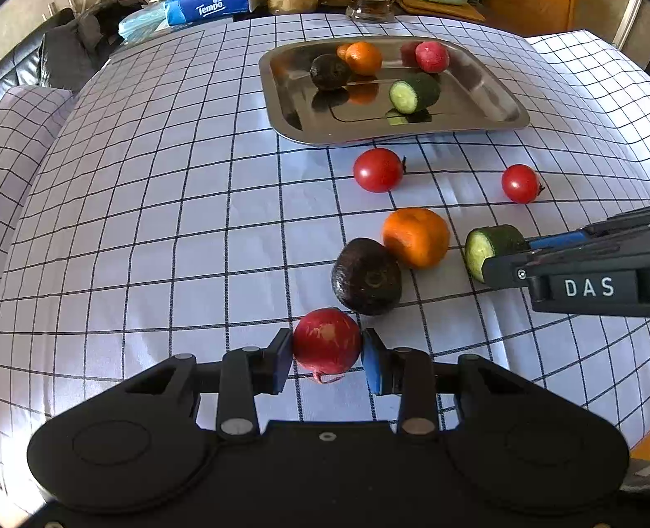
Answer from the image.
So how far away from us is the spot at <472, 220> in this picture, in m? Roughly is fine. 0.22 m
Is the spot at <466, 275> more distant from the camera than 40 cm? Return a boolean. False
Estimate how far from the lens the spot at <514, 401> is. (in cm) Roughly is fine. 6 cm
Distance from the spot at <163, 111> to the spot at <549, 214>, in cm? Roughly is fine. 41 cm
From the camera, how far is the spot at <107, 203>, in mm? 234 mm
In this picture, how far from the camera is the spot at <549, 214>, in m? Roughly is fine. 0.22 m
